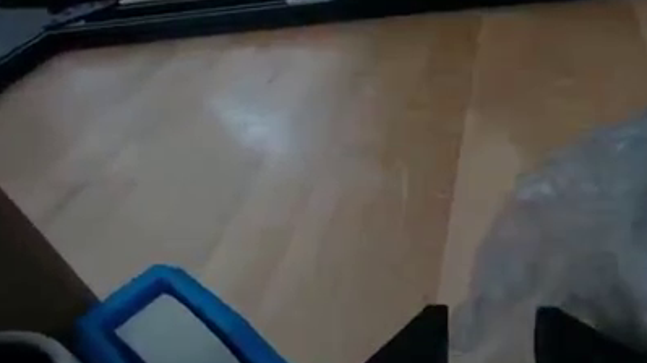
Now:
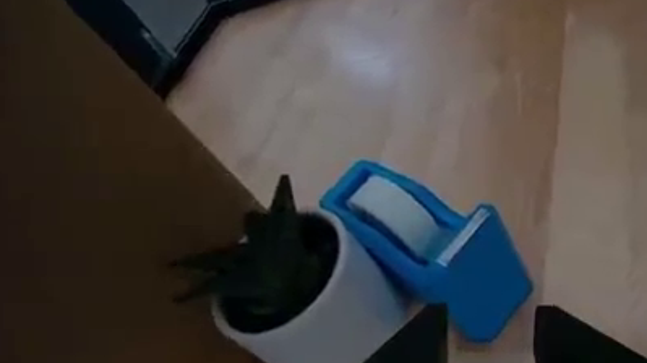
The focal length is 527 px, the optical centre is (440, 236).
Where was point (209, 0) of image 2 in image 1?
[48, 28]
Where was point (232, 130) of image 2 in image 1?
[20, 186]
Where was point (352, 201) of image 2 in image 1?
[121, 331]
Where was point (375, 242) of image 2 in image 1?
out of view
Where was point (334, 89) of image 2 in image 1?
[173, 156]
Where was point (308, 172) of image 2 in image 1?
[106, 260]
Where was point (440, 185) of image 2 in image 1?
[283, 305]
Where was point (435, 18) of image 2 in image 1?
[316, 93]
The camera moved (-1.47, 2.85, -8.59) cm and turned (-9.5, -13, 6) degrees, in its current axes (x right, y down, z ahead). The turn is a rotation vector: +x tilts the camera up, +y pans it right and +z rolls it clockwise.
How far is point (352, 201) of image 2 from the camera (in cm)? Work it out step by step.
In image 1: (121, 331)
Lens distortion: small
Corrected for the turn = (121, 331) rotated by (9.5, 13, -6) degrees = (277, 261)
Disparity in x = 277 - 352 = -75 px
Pixels from centre = 277 - 440 = -163 px
Depth = (focal length * move right - pixels from centre * move ahead) / disparity = (527 * (-1.47) - (-163) * (-8.59)) / (-75) = (-774.69 - 1400.17) / (-75) = -2174.86 / (-75) = 29.0 cm
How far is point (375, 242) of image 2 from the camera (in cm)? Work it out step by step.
In image 1: out of view, so can't triangulate
Estimated depth: about 27.1 cm
